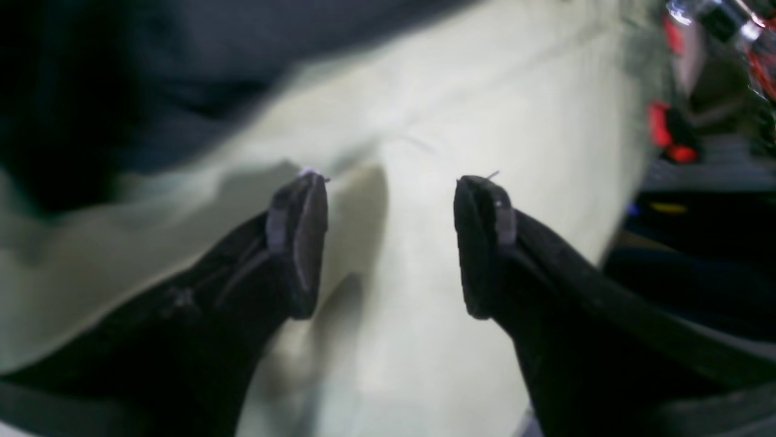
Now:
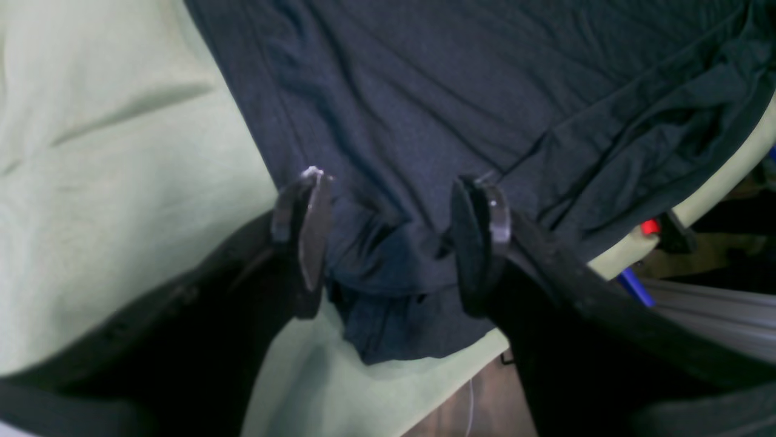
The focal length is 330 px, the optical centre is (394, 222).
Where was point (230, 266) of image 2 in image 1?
on the gripper
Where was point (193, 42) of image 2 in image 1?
out of view
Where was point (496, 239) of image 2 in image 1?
on the gripper
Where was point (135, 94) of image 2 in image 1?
out of view
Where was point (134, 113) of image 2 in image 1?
out of view
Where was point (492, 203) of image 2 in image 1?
on the gripper
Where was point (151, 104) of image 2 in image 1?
out of view
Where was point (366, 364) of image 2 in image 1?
out of view
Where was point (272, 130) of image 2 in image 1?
out of view
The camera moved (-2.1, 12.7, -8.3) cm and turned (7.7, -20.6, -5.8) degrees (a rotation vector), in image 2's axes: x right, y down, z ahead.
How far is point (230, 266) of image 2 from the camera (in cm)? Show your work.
In image 1: it moves with the camera, so can't triangulate
Depth by eye ≈ 7.0 cm
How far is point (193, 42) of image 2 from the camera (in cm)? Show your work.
In image 1: out of view, so can't triangulate
Depth by eye ≈ 17.2 cm
